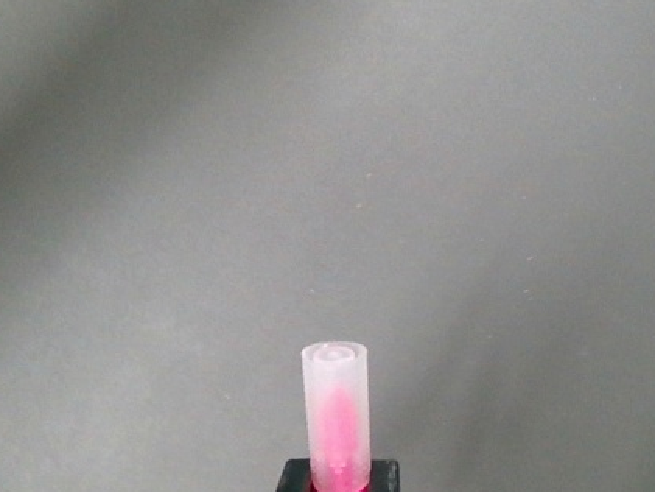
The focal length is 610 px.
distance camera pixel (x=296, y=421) around 0.46 meters
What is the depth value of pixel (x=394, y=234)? around 0.49 meters
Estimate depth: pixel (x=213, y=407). around 0.45 meters
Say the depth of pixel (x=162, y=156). around 0.49 meters
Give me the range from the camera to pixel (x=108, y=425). around 0.45 meters
